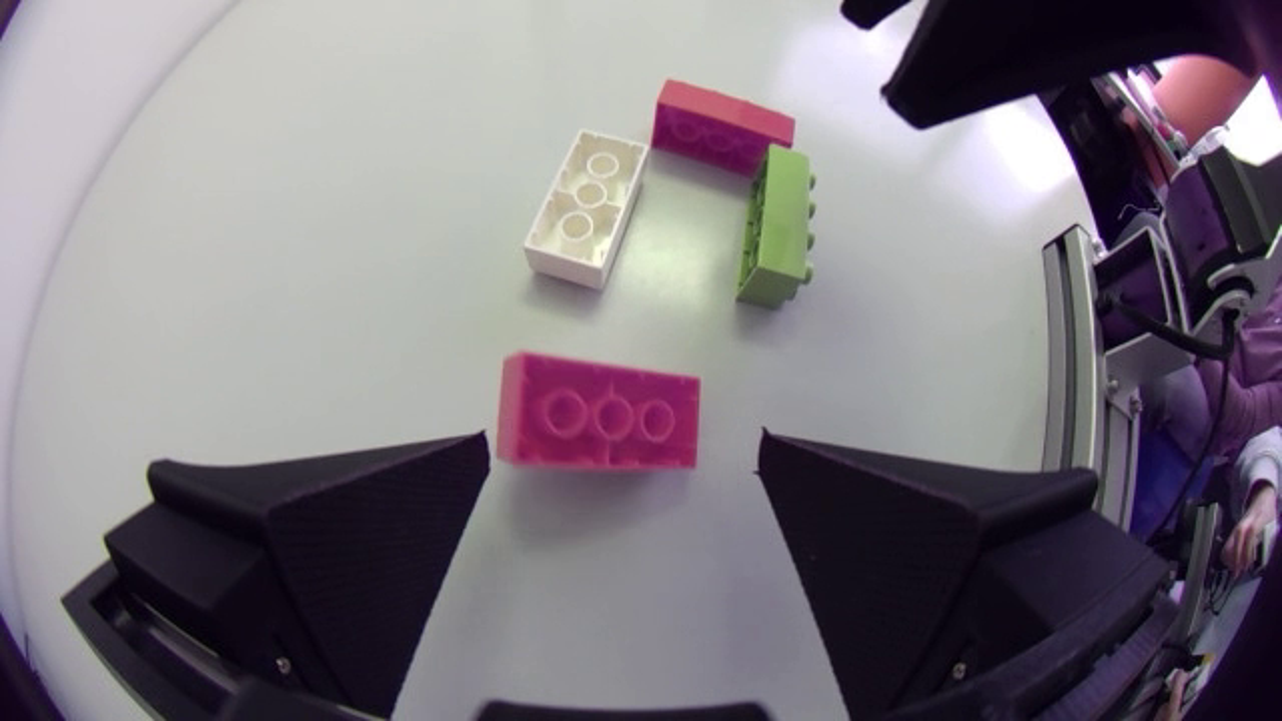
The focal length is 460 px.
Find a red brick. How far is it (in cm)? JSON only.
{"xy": [724, 127], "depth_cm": 18.5}
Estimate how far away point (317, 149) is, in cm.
21.1
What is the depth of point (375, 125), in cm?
21.6
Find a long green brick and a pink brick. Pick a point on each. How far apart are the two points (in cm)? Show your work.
Long green brick: pixel (774, 227), depth ≈ 16.3 cm
Pink brick: pixel (599, 409), depth ≈ 13.4 cm
Difference across the image ≈ 8.9 cm
Depth difference = 16.3 - 13.4 = 2.9 cm
Straight-line distance = √(difference across the image² + depth difference²) = √(8.9² + 2.9²) = 9.4 cm
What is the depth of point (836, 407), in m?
0.173
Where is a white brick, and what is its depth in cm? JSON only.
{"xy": [583, 205], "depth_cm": 17.5}
